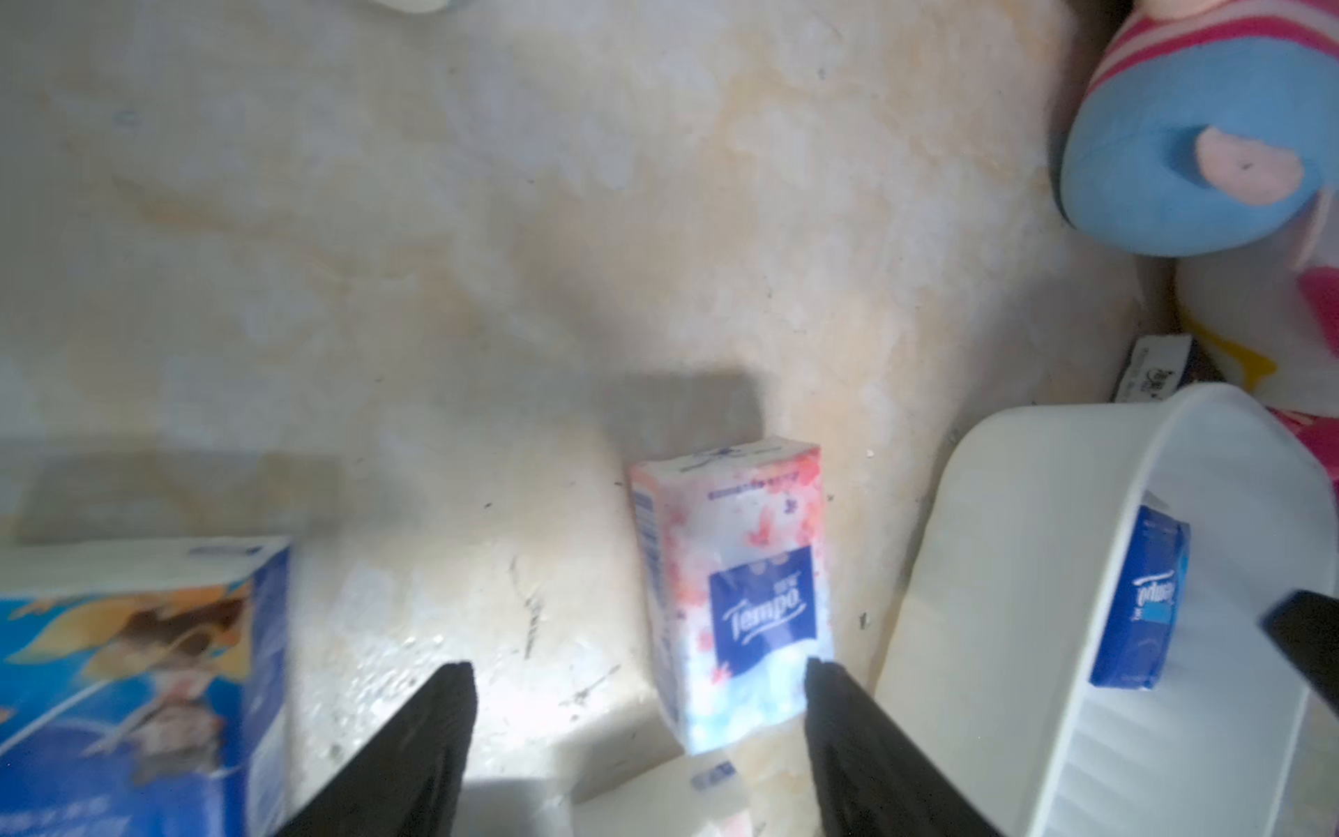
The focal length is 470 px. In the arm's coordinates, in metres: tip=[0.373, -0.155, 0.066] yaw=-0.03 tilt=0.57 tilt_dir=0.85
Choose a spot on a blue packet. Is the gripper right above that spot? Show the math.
Blue packet: pixel (1141, 620)
Going straight down, the gripper lands at: (587, 593)
Offset right in the image ≈ 0.190 m
Offset up in the image ≈ -0.020 m
Image right, in the arm's axes = (cos(yaw), sin(yaw)) = (cos(-0.03), sin(-0.03)) = (1.000, -0.030)
Image up, in the arm's axes = (-sin(yaw), cos(yaw)) = (0.030, 1.000)
Move = offset right · image right + offset up · image up = 0.190 · (1.000, -0.030) + (-0.020) · (0.030, 1.000) = (0.189, -0.026) m
Target = tip + move = (0.373, -0.155) + (0.189, -0.026) = (0.562, -0.181) m
Length of the move = √(0.189² + (-0.026)²) = 0.191 m
Lined up (within 0.02 m)? 0.191 ≥ 0.02, so no
